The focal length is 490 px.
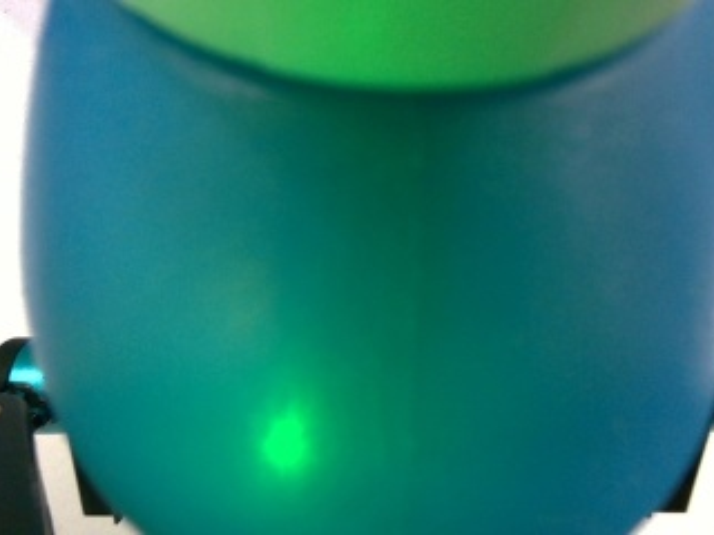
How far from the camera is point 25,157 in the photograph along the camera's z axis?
0.229 meters

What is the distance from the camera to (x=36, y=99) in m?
0.245

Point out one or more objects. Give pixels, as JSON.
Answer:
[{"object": "blue bottle", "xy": [373, 277]}]

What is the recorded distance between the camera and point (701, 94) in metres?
0.272

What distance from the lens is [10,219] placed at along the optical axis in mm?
211

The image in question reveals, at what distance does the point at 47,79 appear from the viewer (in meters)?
0.250

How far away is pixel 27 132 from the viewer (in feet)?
0.773

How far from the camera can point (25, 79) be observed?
0.249 meters

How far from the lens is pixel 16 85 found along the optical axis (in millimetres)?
247
